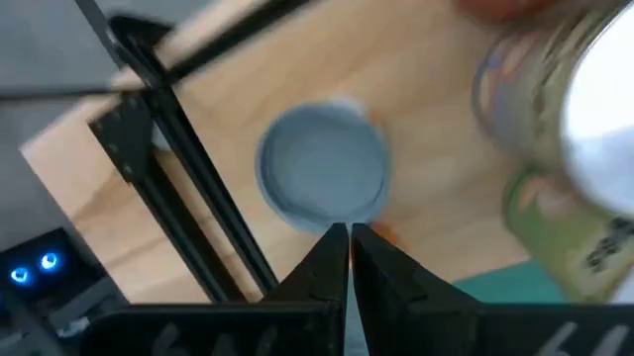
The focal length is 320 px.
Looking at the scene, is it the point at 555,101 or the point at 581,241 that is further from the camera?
the point at 581,241

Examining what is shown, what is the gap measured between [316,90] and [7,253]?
176.8cm

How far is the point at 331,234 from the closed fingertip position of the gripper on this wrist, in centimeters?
1.7

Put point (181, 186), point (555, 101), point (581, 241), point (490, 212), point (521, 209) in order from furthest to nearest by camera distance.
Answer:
point (181, 186), point (490, 212), point (521, 209), point (581, 241), point (555, 101)

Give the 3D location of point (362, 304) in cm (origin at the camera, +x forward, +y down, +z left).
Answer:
(8.7, 3.3, -1.1)

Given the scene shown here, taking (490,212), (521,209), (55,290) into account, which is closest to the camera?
(521,209)

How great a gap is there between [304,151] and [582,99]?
0.339 ft

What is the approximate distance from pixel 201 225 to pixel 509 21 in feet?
0.915

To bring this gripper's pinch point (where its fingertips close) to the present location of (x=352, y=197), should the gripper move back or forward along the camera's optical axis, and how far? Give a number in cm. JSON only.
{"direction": "forward", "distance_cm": 4.3}

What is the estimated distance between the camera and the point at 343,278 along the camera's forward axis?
0.068m

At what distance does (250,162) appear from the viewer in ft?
0.726

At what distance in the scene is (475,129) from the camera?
18.7 cm

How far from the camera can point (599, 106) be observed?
0.093m

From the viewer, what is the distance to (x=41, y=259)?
1371mm

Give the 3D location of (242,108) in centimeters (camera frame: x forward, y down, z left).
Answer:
(21.0, -4.8, 5.1)

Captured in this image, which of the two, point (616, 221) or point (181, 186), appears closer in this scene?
point (616, 221)

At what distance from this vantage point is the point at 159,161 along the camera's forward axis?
0.939ft

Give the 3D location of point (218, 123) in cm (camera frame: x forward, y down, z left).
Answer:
(21.6, -3.9, 6.9)

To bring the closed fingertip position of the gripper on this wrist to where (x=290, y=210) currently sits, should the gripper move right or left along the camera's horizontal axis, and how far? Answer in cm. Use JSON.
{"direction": "left", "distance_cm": 2.5}

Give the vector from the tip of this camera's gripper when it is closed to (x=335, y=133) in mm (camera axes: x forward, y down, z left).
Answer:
(34, -41, 3)

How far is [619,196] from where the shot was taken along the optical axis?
102mm

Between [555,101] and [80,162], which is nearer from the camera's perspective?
[555,101]

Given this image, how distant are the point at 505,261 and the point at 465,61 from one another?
0.133 metres

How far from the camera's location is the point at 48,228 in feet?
4.901

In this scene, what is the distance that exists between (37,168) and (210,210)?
0.193 m

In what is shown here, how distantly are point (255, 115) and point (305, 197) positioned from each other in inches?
3.17

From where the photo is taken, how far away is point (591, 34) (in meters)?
0.092
